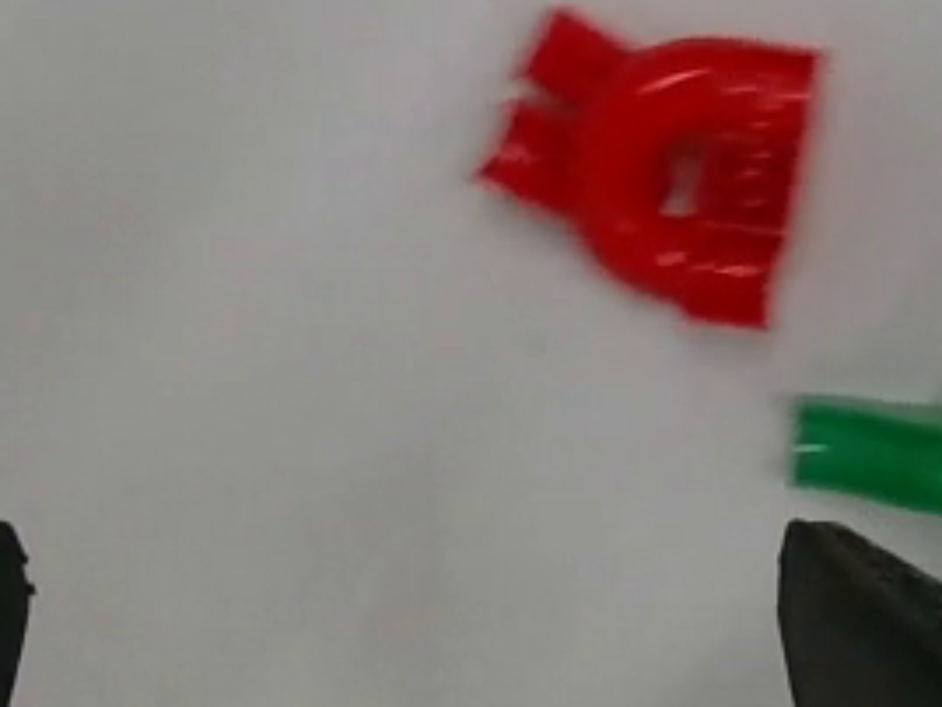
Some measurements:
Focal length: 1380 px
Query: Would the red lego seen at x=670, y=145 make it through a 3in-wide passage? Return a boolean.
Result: true
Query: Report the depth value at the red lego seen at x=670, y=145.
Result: 23.5cm, roughly.
